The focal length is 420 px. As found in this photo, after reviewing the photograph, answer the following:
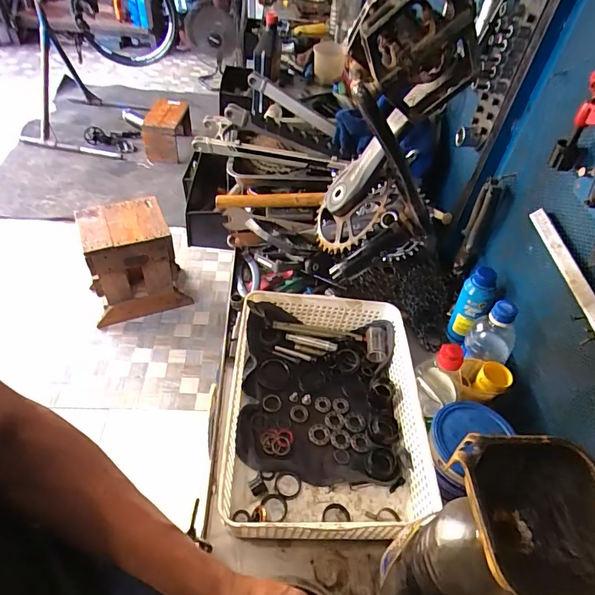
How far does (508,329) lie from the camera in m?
0.595

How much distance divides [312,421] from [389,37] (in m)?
0.471

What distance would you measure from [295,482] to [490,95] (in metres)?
0.647

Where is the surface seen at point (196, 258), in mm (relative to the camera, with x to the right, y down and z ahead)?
(-484, -187, 2040)

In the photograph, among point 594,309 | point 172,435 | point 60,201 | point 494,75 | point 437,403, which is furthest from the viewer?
point 60,201

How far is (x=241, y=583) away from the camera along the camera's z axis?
1.227ft

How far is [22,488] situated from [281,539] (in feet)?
0.937

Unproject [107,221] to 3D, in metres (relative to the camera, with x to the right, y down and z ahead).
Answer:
(-0.693, -0.280, 1.553)

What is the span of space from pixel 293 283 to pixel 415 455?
0.359 m

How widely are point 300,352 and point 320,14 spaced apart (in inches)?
69.57

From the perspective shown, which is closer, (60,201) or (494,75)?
(494,75)

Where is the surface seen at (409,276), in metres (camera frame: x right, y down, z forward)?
(0.196, -0.037, 0.746)

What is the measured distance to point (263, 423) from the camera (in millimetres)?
585

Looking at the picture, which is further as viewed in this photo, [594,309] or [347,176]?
[347,176]

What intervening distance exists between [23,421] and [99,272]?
1.273m

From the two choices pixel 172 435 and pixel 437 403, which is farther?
pixel 172 435

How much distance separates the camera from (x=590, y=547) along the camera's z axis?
261 millimetres

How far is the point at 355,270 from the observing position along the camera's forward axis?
1.811 feet

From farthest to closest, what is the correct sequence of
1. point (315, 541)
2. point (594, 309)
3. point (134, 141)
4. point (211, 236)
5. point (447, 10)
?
point (134, 141) → point (211, 236) → point (315, 541) → point (594, 309) → point (447, 10)

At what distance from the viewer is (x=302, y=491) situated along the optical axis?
1.777 feet

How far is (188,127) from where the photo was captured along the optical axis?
8.831 feet

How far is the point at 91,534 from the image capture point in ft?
1.207

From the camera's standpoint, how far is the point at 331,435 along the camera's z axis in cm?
59.4
